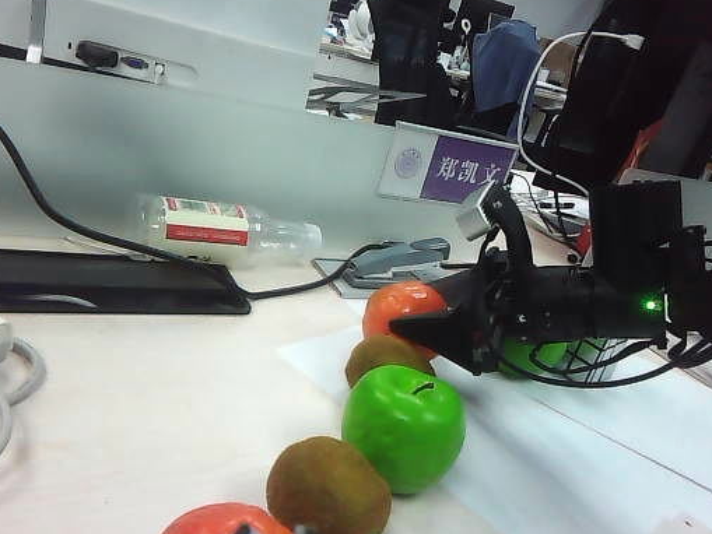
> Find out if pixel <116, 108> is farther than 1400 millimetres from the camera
no
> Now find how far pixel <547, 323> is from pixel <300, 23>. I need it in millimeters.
487 millimetres
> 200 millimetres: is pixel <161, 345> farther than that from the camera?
yes
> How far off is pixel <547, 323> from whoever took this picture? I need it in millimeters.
480 millimetres
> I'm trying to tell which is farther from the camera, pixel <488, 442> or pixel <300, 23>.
pixel <300, 23>
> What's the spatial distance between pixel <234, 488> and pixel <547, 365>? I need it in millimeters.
332 millimetres
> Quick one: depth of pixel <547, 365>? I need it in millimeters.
595 millimetres
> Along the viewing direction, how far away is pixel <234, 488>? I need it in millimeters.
383 millimetres
